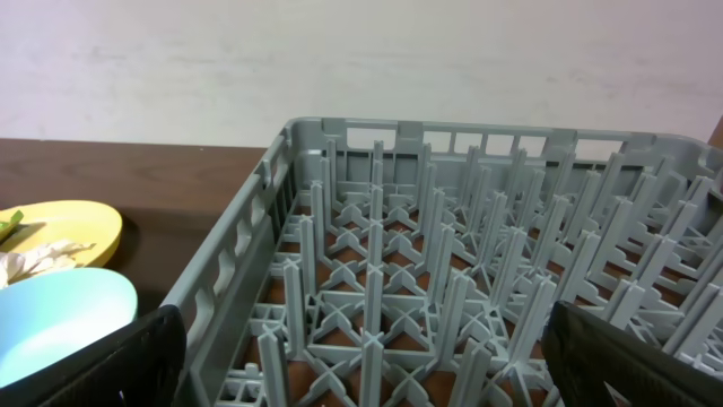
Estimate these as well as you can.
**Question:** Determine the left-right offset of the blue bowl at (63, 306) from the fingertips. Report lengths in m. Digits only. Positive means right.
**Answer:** -0.226

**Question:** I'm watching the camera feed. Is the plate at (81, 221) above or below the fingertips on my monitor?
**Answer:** above

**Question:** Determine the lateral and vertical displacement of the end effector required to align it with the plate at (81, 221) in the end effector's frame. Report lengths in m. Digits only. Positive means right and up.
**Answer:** (-0.311, -0.117)

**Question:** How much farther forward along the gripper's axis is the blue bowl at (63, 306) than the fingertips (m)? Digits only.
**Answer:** 0.145

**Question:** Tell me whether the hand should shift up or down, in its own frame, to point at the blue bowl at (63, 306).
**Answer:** down

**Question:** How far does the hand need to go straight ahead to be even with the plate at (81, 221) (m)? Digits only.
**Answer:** 0.286

